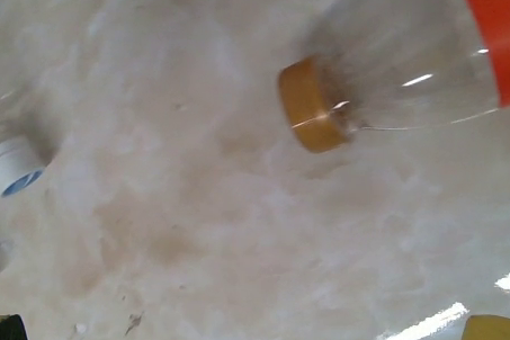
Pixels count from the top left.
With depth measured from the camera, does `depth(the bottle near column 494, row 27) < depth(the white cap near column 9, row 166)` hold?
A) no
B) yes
B)
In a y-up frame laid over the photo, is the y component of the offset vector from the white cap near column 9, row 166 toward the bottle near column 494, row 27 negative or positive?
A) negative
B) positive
B)
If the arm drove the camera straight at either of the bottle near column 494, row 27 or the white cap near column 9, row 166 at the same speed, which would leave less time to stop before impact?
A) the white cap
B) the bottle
B)
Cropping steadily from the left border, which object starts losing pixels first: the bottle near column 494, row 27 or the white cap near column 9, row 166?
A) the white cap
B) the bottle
A)
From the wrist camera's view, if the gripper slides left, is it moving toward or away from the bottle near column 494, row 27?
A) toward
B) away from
B)
